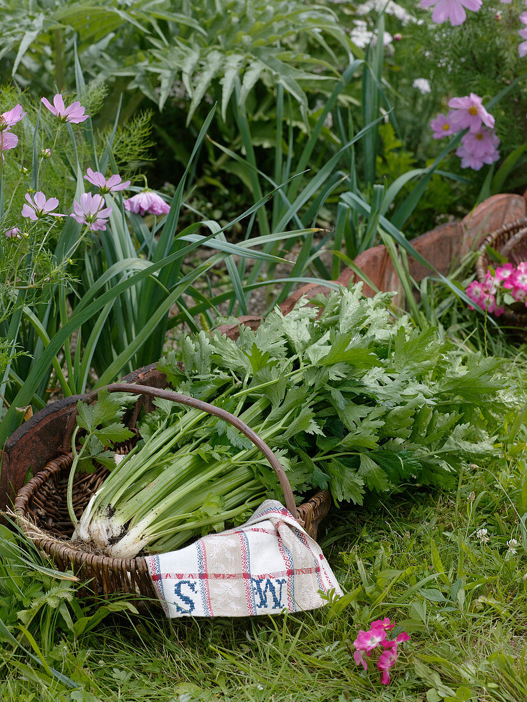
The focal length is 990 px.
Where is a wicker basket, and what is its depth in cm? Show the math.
Position in the image: (104, 568)
Opposite edges: (23, 529), (326, 492)
Apparent span = sqrt((326 - 23)^2 + (529 - 492)^2) = 305 px
Real span ≈ 42.0 cm
Distance from the camera = focal length * real span / apparent span = 990 * 42.0 / 305 = 136.3 cm
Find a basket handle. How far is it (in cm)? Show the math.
Position in the image: (207, 410)
Opposite edges: (114, 383), (295, 503)
Apparent span = sqrt((295 - 114)^2 + (503 - 383)^2) = 217 px
Real span ≈ 29.2 cm
Distance from the camera = focal length * real span / apparent span = 990 * 29.2 / 217 = 133.2 cm
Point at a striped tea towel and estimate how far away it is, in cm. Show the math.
Position in the image: (245, 570)
Opposite edges: (154, 582), (325, 559)
Apparent span = sqrt((325 - 154)^2 + (582 - 559)^2) = 173 px
Real span ≈ 22.9 cm
Distance from the camera = focal length * real span / apparent span = 990 * 22.9 / 173 = 131.0 cm
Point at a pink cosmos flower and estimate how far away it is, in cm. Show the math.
Position in the image: (147, 203)
Opposite edges: (124, 201), (169, 205)
Apparent span = sqrt((169 - 124)^2 + (205 - 201)^2) = 45 px
Real span ≈ 7.9 cm
Distance from the camera = focal length * real span / apparent span = 990 * 7.9 / 45 = 173.8 cm
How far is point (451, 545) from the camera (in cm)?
149.1
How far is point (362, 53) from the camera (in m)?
2.281
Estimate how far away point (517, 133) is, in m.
2.540
